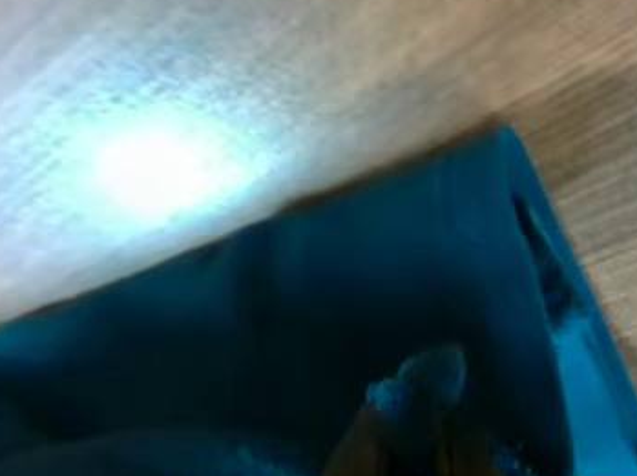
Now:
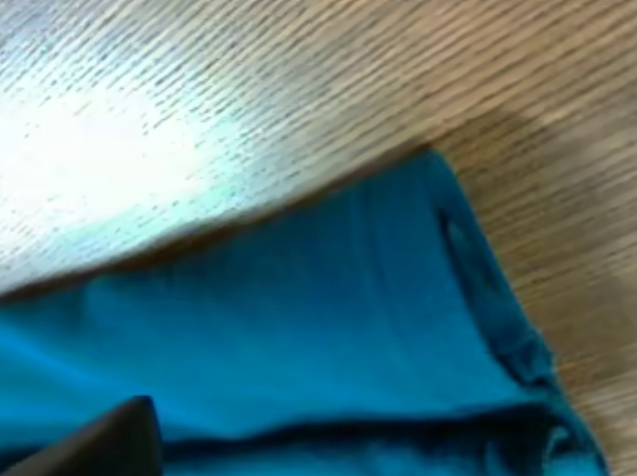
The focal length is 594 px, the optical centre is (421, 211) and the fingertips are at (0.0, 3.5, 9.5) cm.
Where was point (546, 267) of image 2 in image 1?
[608, 246]
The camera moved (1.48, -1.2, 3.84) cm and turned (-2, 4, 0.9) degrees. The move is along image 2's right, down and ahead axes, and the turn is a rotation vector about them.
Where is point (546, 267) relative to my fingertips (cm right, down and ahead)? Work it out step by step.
Same point in image 1: (608, 246)
Lens distortion: small
Corrected for the turn = (608, 246) rotated by (2, -4, -0.9) degrees = (563, 222)
Shift in y = 222 - 267 = -45 px
Pixels from centre = 222 - 211 = 11 px
Depth = (focal length * move down - pixels from centre * move ahead) / shift = (594 * (-1.2) - 11 * 3.84) / (-45) = (-712.8 - 42.24) / (-45) = -755.04 / (-45) = 16.8 cm
Right of the camera = (x - centre x) * depth / focal length = (546 - 421) * 16.8 / 594 = 3.5 cm
Down from the camera = (y - centre y) * depth / focal length = (267 - 211) * 16.8 / 594 = 1.6 cm
Offset = (right, down, depth) - fingertips = (3.5, 1.6, 16.8) - (0.0, 3.5, 9.5) = (3.5, -1.9, 7.3) cm
Is that point where the fingertips would close? no
